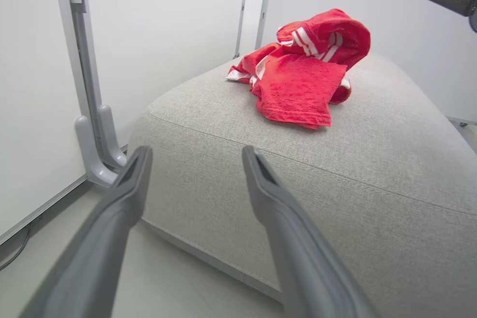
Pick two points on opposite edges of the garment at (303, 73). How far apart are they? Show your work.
Actual size ≈ 17.5 cm
Opposite edges: (262, 114), (357, 21)
Size in the image = √((357 − 262)² + (114 − 21)²) = 133 px
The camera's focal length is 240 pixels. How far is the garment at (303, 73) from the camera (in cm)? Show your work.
Depth = focal length × actual size ÷ size in the image = 240 × 17.5 ÷ 133 = 31.6 cm
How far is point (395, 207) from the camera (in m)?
0.25
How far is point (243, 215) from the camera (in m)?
0.33
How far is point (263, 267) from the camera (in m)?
0.36
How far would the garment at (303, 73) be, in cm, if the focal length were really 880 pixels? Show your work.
Depth = focal length × actual size ÷ size in the image = 880 × 17.5 ÷ 133 = 115.8 cm
